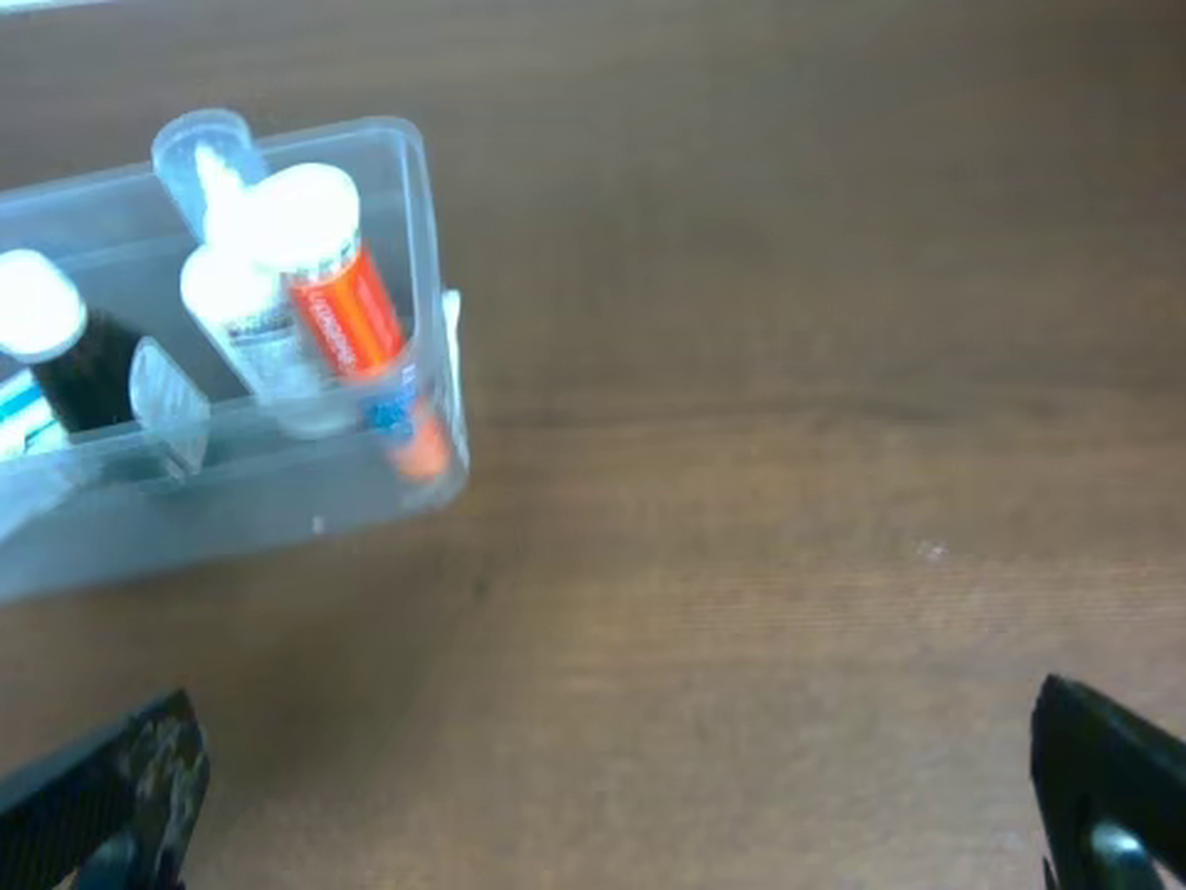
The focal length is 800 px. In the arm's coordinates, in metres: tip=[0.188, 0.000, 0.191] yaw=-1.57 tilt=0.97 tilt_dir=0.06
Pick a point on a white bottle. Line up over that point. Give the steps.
White bottle: at (233, 295)
Going straight down, the gripper lands at: (641, 855)
Error right in the image ≈ -0.134 m
Error up in the image ≈ 0.167 m
Image right, in the arm's axes = (cos(yaw), sin(yaw)) = (cos(-1.57), sin(-1.57)) = (0.001, -1.000)
Image up, in the arm's axes = (-sin(yaw), cos(yaw)) = (1.000, 0.001)
Move = error right × image right + error up × image up = -0.134 × (0.001, -1.000) + 0.167 × (1.000, 0.001) = (0.167, 0.134) m
Goal = tip + move = (0.188, 0.000) + (0.167, 0.134) = (0.355, 0.134) m
Distance to move = √(0.167² + 0.134²) = 0.214 m
Lined up already (within 0.02 m)? 0.214 ≥ 0.02, so no
